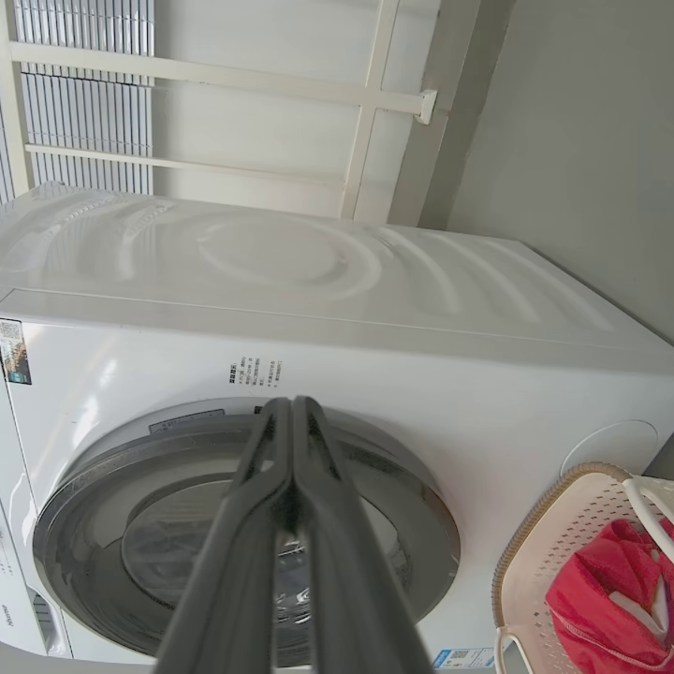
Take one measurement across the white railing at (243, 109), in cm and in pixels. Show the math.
True size ≈ 100.8 cm
Endpoints: (1, 109), (432, 109)
Apparent size = 432 - 1 = 431 px
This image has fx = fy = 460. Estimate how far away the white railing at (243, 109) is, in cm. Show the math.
Depth = focal length × true size / apparent size = 460 × 100.8 / 431 = 107.6 cm
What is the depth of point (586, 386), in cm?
43.8
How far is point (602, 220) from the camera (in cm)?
62.9
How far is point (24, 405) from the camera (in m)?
0.449
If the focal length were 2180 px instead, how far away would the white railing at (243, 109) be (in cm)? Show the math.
Depth = focal length × true size / apparent size = 2180 × 100.8 / 431 = 509.8 cm
